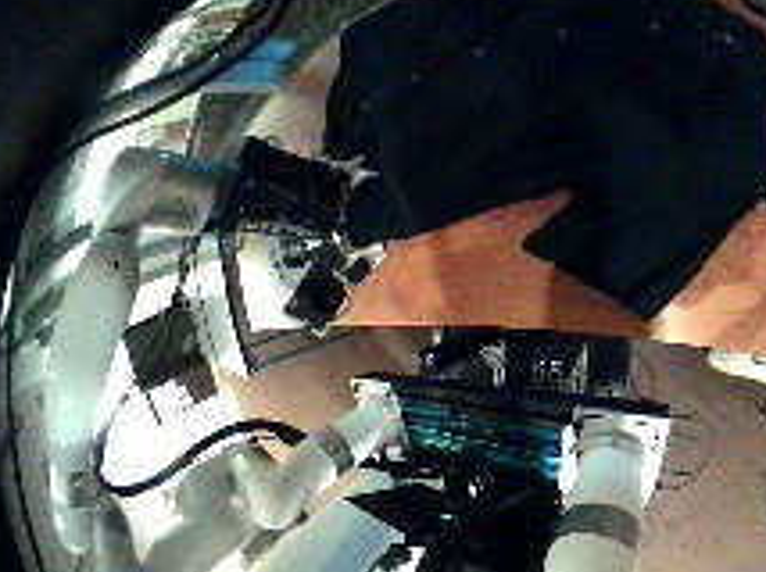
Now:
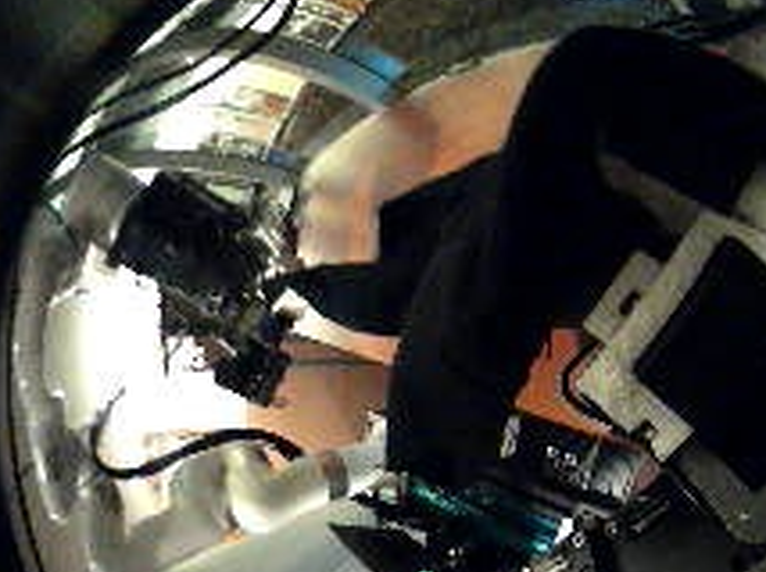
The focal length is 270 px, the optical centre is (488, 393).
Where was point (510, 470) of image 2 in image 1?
[503, 394]
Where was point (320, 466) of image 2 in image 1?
[319, 444]
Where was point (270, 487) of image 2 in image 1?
[282, 475]
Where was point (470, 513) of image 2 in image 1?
[475, 445]
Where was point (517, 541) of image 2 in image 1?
[526, 461]
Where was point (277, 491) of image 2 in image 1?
[289, 477]
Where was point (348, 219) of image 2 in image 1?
hidden
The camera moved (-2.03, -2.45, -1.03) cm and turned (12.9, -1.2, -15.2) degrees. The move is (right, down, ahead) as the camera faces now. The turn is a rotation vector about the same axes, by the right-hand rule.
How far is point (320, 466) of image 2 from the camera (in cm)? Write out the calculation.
Match in image 1: (319, 444)
Lens distortion: too large to triangulate
Depth ≈ 41.3 cm
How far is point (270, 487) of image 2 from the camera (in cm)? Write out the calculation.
Match in image 1: (282, 475)
Lens distortion: too large to triangulate
Depth ≈ 33.0 cm
